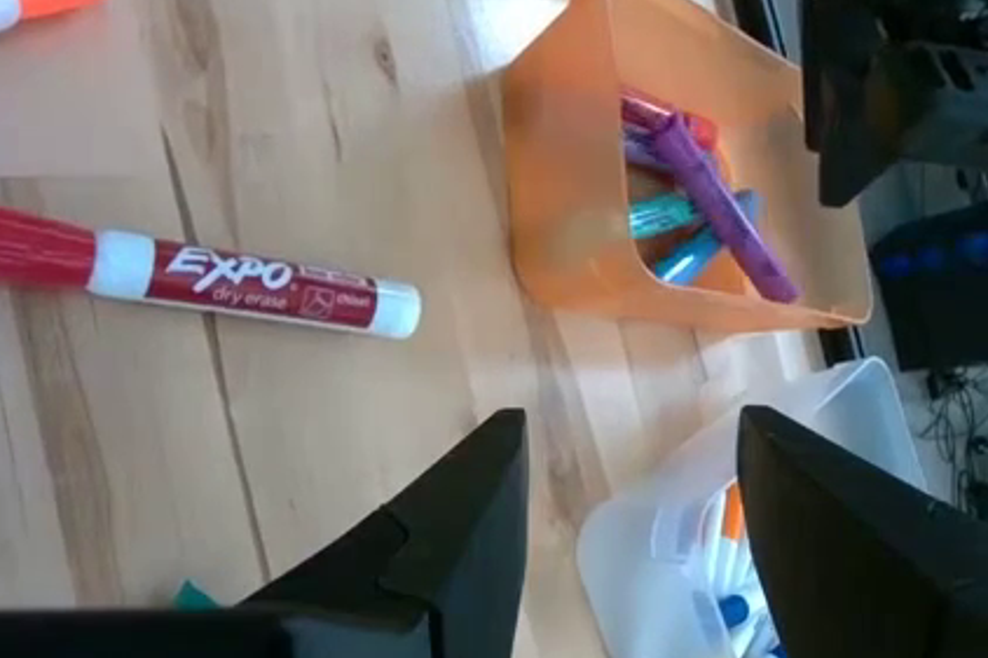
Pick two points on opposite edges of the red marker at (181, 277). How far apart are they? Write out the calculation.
True span ≈ 1.6 cm
Edge pixels: (177, 304), (188, 244)
Span in the image = √((188 - 177)² + (304 - 244)²) = 61 px
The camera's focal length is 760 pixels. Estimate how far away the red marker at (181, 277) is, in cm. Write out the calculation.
Depth = focal length · true span / span in the image = 760 · 1.6 / 61 = 19.9 cm
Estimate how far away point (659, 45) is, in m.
0.334
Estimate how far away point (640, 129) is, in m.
0.356
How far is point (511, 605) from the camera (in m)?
0.091
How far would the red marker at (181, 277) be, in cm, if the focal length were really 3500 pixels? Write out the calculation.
Depth = focal length · true span / span in the image = 3500 · 1.6 / 61 = 91.8 cm
